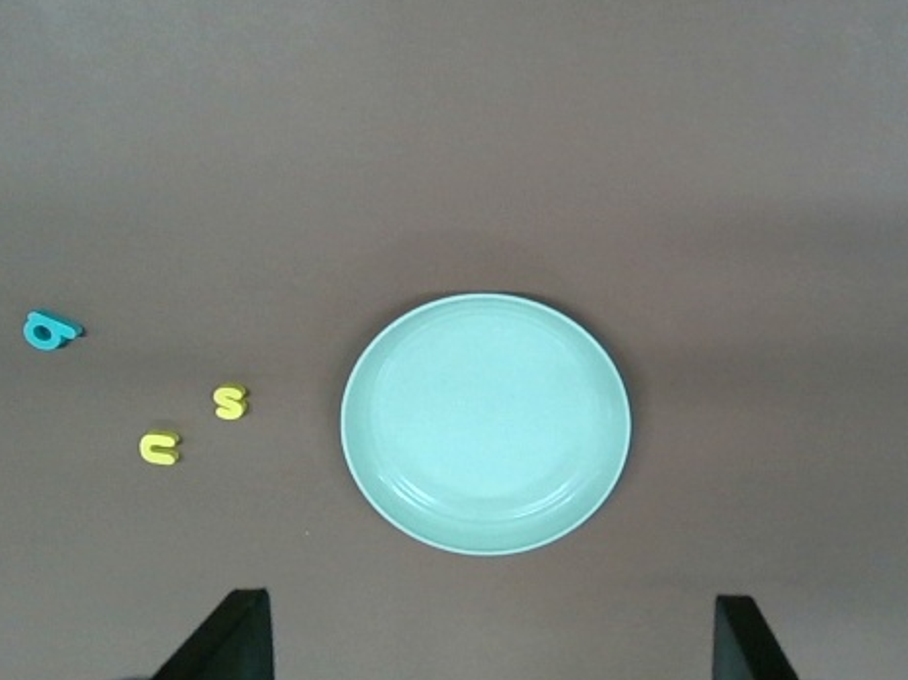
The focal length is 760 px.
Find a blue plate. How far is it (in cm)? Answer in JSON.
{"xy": [487, 420], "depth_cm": 54.2}
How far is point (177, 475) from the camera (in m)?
0.553
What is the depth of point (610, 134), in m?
0.483
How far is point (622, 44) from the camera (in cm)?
46.6
